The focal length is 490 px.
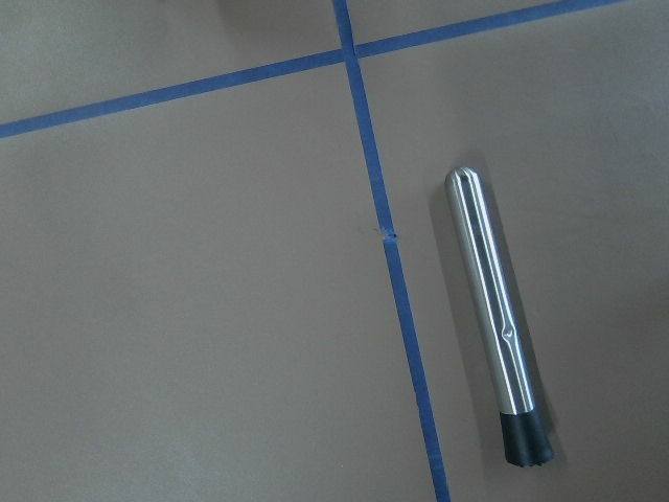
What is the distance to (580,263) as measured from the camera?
35.1cm

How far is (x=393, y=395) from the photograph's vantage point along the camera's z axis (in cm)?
35.5

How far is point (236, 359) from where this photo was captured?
0.358 metres

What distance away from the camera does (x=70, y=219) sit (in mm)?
360

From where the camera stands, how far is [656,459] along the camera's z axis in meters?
0.350

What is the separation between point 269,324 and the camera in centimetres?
35.7

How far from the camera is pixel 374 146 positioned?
0.354 meters

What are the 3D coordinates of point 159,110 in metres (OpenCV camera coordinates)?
(-0.129, -0.106, 0.358)

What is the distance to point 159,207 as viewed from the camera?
35.9 cm

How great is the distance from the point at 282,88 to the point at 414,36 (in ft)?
0.337

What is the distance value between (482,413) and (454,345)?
0.053 meters

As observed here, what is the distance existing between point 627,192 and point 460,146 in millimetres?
125

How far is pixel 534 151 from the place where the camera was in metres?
0.351

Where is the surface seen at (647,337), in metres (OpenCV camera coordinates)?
(0.225, 0.060, 0.350)

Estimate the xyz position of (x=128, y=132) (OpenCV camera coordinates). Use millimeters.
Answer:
(-153, -90, 359)

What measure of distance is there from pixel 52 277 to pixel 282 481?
22.8cm

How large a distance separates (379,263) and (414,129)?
3.95 inches

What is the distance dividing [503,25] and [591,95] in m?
0.081
